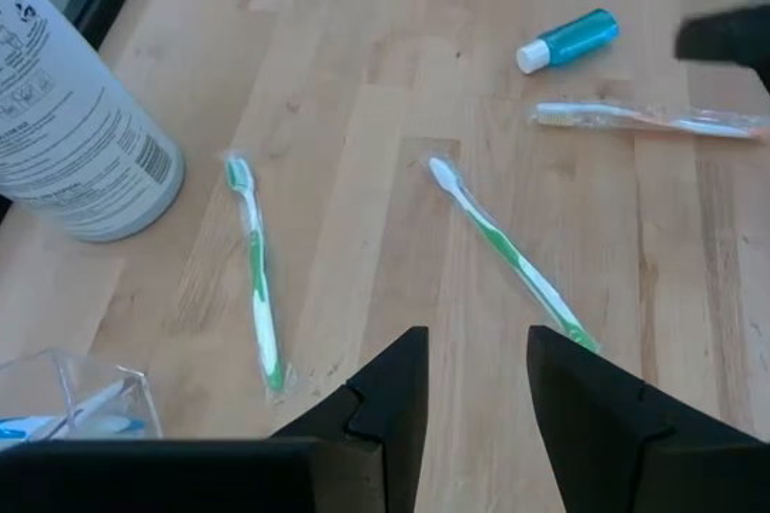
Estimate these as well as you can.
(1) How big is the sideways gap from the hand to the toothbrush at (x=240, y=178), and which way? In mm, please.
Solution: 158 mm left or so.
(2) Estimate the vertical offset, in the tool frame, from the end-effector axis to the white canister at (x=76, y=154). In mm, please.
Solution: It's 22 mm up.
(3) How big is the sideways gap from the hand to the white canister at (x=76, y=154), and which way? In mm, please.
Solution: 225 mm left or so.
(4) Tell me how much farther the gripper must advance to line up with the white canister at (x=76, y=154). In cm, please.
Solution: Something like 18 cm.
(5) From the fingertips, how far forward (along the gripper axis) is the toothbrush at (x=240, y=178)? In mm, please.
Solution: The toothbrush at (x=240, y=178): 255 mm.
